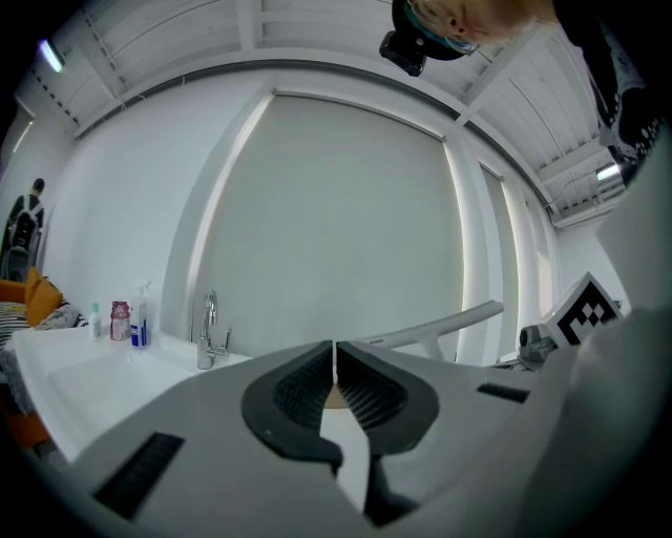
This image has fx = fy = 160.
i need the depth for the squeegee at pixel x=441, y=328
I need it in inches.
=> 6.8 in
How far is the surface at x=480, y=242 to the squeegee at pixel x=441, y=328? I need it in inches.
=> 43.0 in
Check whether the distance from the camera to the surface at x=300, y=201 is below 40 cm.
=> no
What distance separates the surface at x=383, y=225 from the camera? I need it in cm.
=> 83.1 cm
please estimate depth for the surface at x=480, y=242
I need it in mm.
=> 837 mm
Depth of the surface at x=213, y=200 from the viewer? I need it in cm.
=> 66.9 cm
